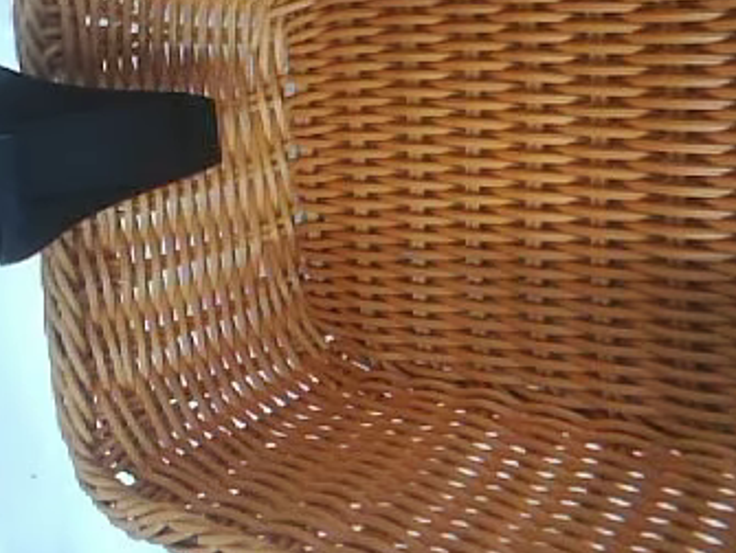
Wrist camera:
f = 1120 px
- Checking: how far is the spot at pixel (240, 350) from my camera right now (centimetres)? Leave out the unit.
= 36.8
- Let me know the depth of the spot at pixel (350, 176). Answer in centimetres. Leave out the unit.
= 35.3
- What is the distance between the camera and the spot at pixel (552, 508) (centimetres)? Leave out the unit.
= 28.2
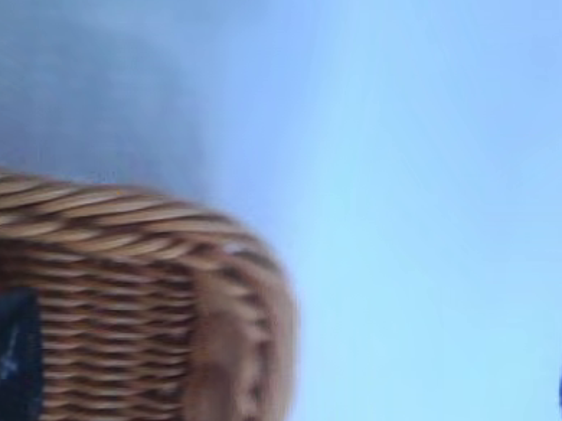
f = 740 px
- Checking: how far is the spot at pixel (2, 30) from my camera right now (centimetres)? Leave out the unit.
= 25.1
- Let me know the depth of the spot at pixel (493, 10). Answer in centimetres. Leave out the unit.
= 26.7
- What is the distance between the camera and the spot at pixel (522, 317) (centimetres)? Leave out the unit.
= 29.2
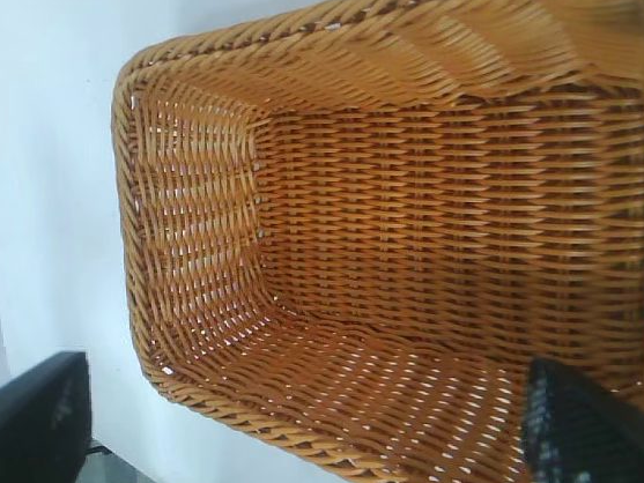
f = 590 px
- Checking: how far is the spot at pixel (279, 362) from my camera right now (centimetres)? Leave out the unit.
= 32.1
- Let me know the depth of the spot at pixel (17, 420). Answer in centimetres. Leave out the unit.
= 9.2
- What is the distance between the camera and the spot at pixel (296, 420) (centimetres)? Leave out the unit.
= 27.0
